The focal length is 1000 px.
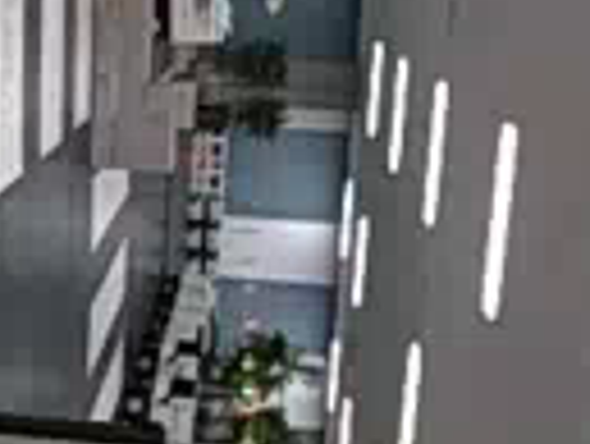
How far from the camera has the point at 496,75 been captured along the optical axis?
702.9 cm

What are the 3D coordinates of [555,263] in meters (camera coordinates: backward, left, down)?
(-5.582, -1.315, 0.203)

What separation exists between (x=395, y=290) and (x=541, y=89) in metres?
4.58

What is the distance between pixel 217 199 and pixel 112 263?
4971mm

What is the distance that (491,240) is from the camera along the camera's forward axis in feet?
22.33

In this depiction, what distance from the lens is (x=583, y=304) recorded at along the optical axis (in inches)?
202.11

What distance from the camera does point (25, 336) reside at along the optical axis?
4945mm

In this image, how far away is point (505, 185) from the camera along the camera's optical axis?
656.0 centimetres

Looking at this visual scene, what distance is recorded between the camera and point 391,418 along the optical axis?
9985mm

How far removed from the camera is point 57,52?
5.17 meters

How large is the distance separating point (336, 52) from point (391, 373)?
4349 mm

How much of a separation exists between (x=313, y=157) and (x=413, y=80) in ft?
9.44

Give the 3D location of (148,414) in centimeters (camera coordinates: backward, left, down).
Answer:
(-936.7, 139.2, 180.5)

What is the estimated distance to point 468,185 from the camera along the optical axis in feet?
25.07

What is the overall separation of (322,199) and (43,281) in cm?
803.0

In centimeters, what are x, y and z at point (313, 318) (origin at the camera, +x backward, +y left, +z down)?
(-1320.5, -17.3, 122.5)

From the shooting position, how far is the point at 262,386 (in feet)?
36.43

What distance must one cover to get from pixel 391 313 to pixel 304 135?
338.9 centimetres
